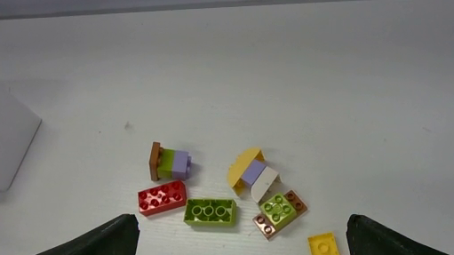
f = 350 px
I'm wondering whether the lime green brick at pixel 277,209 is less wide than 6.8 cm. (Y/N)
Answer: Y
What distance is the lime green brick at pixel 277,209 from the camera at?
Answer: 16.4 in
